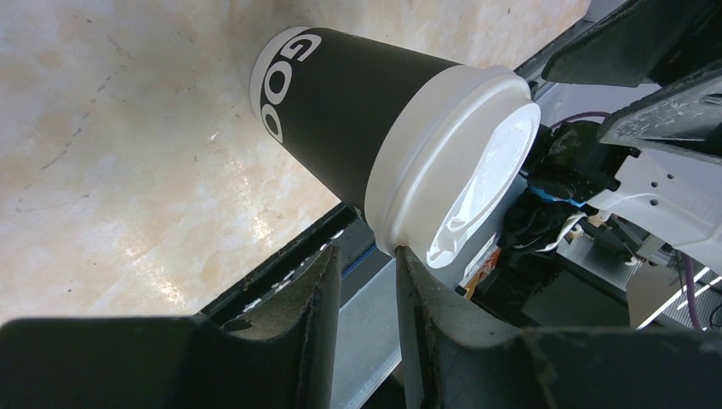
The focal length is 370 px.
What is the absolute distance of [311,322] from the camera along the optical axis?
7.4 cm

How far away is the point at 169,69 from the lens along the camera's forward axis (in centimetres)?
15.3

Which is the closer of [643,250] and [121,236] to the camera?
[121,236]

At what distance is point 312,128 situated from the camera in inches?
5.84

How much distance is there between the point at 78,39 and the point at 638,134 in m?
0.210

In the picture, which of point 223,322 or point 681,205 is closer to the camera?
point 223,322

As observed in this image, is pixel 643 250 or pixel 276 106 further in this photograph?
pixel 643 250

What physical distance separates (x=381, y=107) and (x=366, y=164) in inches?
0.80

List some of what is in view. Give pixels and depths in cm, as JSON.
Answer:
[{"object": "cup", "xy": [358, 112], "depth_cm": 13.2}]

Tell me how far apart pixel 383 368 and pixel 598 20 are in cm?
73.2

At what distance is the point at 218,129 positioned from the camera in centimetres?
18.6

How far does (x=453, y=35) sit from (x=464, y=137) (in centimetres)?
22.6

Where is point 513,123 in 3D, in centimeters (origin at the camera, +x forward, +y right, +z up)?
(12.9, 5.2, 2.8)

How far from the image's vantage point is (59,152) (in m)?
0.139

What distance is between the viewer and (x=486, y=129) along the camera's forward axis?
11.9cm

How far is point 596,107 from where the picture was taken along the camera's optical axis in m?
0.692

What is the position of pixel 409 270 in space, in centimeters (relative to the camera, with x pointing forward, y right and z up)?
(11.1, 1.3, -2.0)

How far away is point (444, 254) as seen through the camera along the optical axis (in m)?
0.153
